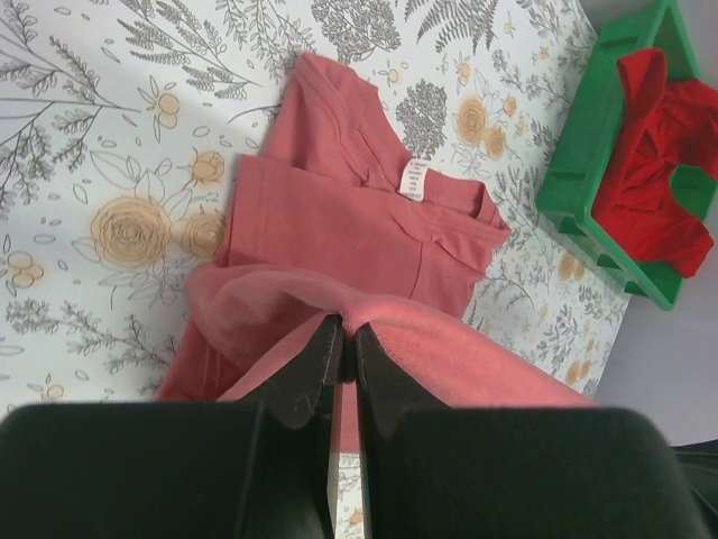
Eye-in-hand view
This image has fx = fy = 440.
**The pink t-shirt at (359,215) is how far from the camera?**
I'd estimate 311 mm.

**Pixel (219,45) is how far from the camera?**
I'd estimate 242 mm.

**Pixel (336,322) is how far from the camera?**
I'd estimate 135 mm.

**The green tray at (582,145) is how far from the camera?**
I'd estimate 441 mm.

